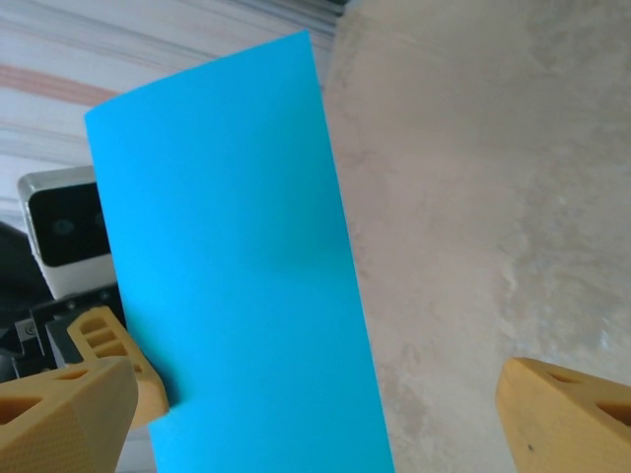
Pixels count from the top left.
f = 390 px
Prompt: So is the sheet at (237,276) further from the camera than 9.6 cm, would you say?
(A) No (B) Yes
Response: (B)

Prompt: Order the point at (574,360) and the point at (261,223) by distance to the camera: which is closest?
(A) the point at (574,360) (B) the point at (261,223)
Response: (B)

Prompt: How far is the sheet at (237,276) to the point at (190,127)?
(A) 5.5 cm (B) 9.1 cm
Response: (A)

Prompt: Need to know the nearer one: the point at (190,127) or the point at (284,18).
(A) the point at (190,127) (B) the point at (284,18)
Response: (A)

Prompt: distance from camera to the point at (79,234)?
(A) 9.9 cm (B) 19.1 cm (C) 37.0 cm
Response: (B)

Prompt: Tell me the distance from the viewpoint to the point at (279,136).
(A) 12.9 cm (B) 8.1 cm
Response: (A)

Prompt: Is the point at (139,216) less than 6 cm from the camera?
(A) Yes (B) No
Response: (B)

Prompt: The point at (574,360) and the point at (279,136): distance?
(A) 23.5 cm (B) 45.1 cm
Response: (A)

